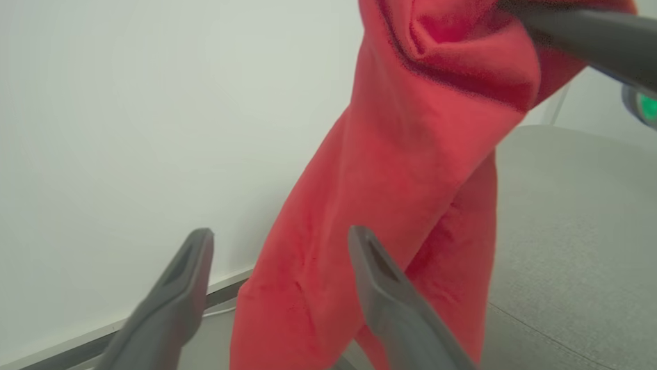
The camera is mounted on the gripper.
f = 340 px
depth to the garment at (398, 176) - 127 mm
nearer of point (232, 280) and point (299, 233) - point (299, 233)
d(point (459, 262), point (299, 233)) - 78 mm
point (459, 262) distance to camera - 166 mm
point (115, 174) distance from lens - 508 mm
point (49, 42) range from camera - 393 mm
